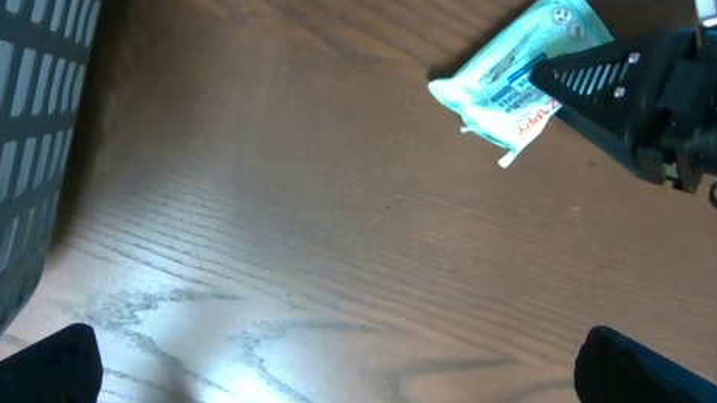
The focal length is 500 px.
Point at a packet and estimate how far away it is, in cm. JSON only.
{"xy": [505, 107], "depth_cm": 34.2}
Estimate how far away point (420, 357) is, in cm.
38.5
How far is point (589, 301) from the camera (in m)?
0.405
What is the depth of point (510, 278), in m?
0.390
